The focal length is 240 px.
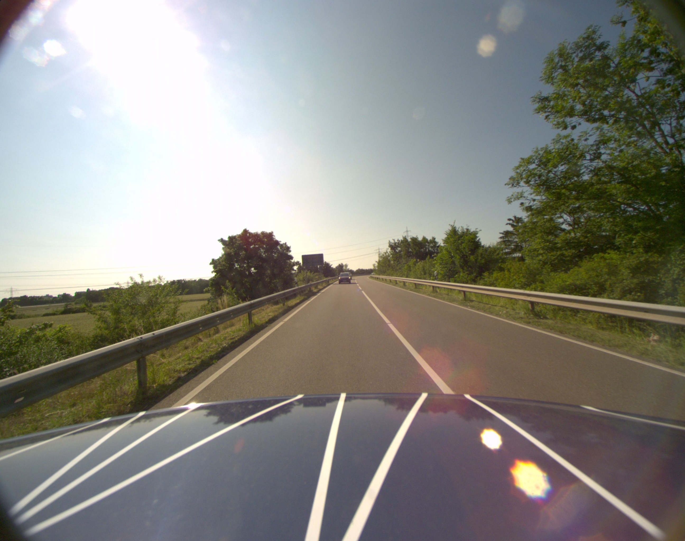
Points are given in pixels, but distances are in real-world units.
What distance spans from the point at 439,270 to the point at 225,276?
1651 centimetres

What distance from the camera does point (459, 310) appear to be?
31.2ft

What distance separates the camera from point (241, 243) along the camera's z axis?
770 inches

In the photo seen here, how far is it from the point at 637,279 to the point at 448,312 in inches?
200

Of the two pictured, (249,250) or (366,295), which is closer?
(366,295)

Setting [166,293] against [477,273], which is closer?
[166,293]

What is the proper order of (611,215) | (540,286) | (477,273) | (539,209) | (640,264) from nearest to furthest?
1. (640,264)
2. (611,215)
3. (539,209)
4. (540,286)
5. (477,273)

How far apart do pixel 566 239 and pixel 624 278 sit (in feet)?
50.6

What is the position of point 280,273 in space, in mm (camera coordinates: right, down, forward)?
(-5681, 1, 21500)

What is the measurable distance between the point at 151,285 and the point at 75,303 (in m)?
91.6

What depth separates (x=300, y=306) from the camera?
1184 cm

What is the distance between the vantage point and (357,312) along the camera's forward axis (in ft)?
32.0

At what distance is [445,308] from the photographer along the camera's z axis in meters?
9.90

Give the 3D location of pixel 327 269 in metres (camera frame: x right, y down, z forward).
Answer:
(-5.04, -1.19, 72.58)

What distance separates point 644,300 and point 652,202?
347cm

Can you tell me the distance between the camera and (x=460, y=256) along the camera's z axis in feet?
55.3

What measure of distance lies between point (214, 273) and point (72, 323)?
130 feet

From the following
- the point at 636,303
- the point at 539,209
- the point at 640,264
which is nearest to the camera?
the point at 636,303

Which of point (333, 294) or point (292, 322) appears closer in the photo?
point (292, 322)

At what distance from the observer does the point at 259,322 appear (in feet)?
28.1

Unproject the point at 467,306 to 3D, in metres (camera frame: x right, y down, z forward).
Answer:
(5.18, 1.38, 10.08)

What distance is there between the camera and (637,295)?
21.1ft

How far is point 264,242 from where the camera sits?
21.0 meters
